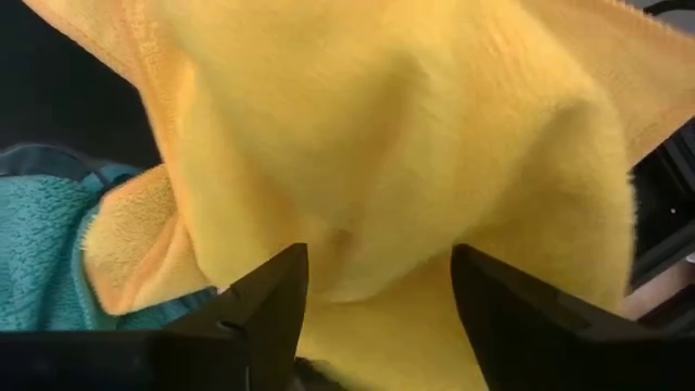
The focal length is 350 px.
Centering the tool tip on the towel at column 51, row 188 calls for a sideways translation of 147 mm to the left.
The up/down offset of the towel at column 51, row 188 from the tool axis, in the gripper's frame, is 3 mm up.
The yellow cloth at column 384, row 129 sits 39 mm from the gripper's fingertips.
